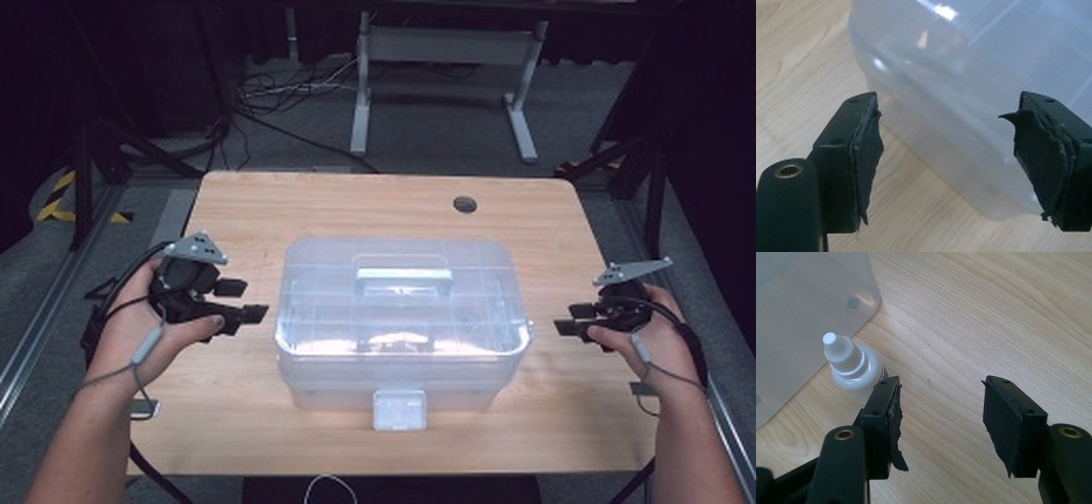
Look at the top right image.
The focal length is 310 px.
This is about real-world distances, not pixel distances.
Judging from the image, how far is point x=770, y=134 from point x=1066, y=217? Approximately 265 mm.
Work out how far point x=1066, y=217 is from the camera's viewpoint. About 83 mm.
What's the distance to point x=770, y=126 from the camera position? Depth: 282 mm.
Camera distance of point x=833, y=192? Point x=833, y=192 sits about 81 mm away.
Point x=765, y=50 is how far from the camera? About 311 mm from the camera.
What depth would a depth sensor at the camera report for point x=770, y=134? Approximately 279 mm.
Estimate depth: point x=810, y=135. About 282 mm from the camera.
